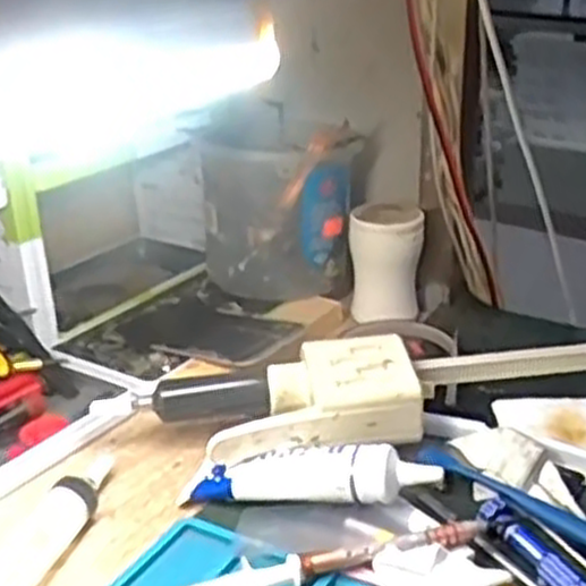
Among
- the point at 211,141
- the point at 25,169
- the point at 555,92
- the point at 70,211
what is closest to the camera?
the point at 25,169

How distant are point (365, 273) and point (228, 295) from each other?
0.108 meters

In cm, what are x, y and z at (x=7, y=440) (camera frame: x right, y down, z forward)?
(-16.7, 8.6, 53.9)

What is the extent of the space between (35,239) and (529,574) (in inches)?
14.78

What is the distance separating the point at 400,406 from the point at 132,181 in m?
0.411

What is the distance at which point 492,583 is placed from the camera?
0.402 meters

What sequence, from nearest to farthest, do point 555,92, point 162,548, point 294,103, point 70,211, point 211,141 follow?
point 162,548 < point 211,141 < point 294,103 < point 70,211 < point 555,92

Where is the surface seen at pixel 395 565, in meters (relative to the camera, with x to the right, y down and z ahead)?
(0.047, 0.126, 0.412)

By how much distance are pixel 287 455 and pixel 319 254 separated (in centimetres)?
22.4

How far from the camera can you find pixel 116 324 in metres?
0.668

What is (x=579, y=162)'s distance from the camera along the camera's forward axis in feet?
4.239

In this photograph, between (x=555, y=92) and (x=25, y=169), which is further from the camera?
(x=555, y=92)

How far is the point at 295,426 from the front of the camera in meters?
0.486

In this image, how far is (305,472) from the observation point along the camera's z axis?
18.54 inches

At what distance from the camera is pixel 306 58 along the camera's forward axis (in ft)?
2.375

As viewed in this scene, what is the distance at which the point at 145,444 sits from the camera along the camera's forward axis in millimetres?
538

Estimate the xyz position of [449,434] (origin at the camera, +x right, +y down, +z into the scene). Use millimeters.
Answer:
(93, 84, 526)

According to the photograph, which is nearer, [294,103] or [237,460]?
[237,460]

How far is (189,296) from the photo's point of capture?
69.9cm

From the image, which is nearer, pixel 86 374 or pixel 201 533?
pixel 201 533

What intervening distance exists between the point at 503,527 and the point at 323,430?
111mm

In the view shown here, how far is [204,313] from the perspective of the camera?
67.5 cm

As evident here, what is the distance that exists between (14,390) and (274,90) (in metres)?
0.318
